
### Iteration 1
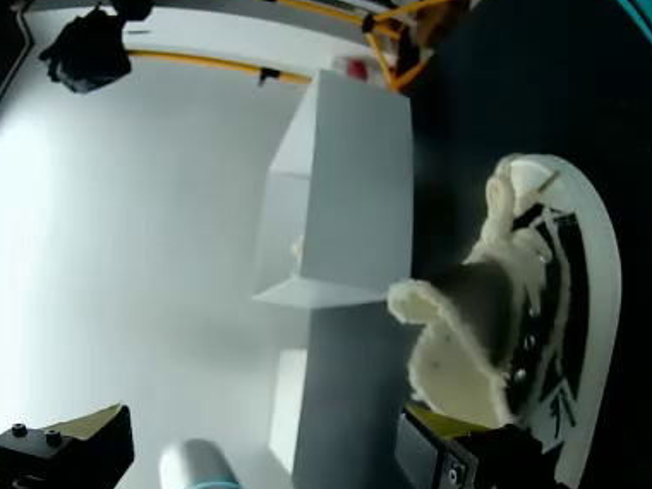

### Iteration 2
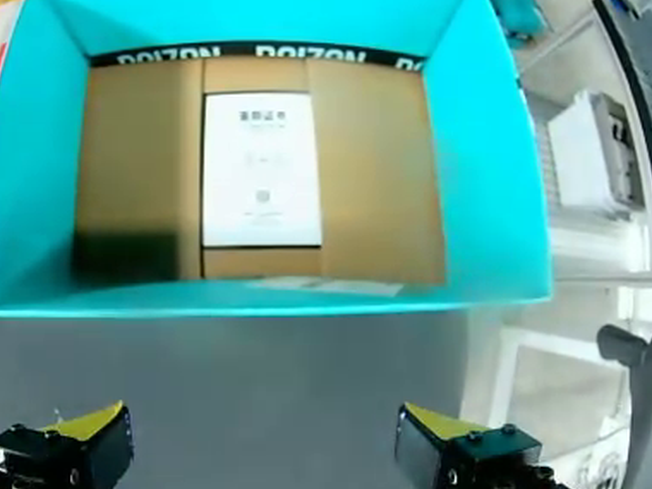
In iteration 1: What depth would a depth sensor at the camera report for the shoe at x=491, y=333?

151 millimetres.

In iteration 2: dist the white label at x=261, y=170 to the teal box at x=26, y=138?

approx 223 millimetres


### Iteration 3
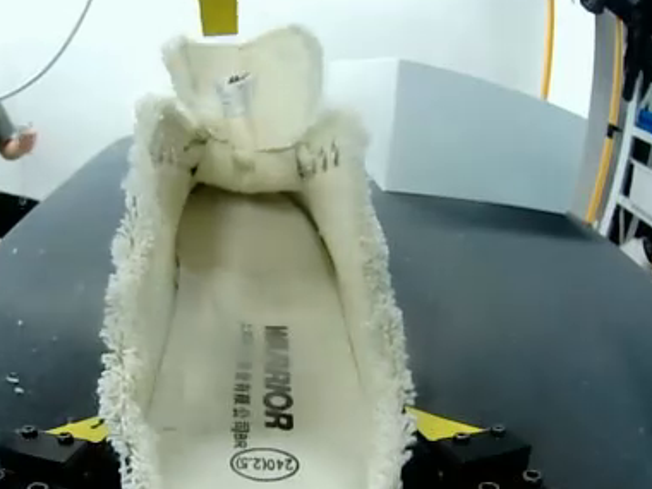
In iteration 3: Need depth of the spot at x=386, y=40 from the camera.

About 1432 millimetres.

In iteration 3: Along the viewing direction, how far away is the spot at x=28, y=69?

I'd estimate 1041 millimetres.

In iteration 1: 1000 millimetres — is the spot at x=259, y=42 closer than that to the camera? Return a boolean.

False

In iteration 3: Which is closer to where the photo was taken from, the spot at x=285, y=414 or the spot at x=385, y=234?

The closer one is the spot at x=285, y=414.

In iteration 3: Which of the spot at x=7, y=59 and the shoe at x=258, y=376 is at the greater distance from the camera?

The spot at x=7, y=59, by depth.

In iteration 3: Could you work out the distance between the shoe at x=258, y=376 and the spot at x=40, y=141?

It comes to 1763 millimetres.

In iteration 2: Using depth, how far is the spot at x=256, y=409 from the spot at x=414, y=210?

257 millimetres or so.

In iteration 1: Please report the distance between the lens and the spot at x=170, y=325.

The spot at x=170, y=325 sits about 1455 millimetres away.

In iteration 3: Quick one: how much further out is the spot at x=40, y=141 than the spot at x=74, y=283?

1054 millimetres farther.

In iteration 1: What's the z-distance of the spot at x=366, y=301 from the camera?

Estimated at 521 millimetres.

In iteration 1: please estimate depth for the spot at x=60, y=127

Depth: 1476 millimetres.

